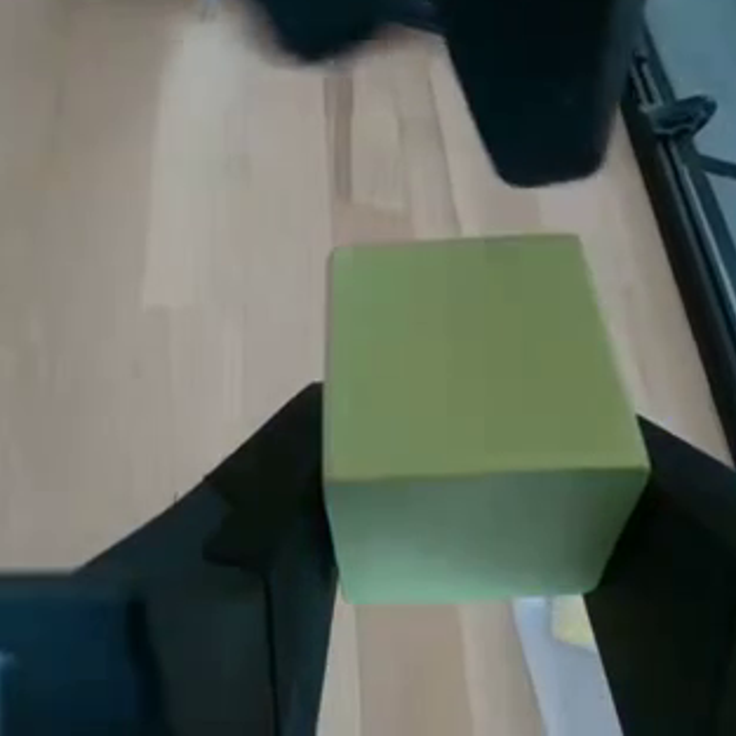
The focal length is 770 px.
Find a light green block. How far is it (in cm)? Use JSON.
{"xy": [483, 443], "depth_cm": 7.2}
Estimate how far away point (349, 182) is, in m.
0.424
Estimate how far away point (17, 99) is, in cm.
36.3
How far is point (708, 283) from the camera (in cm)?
48.6
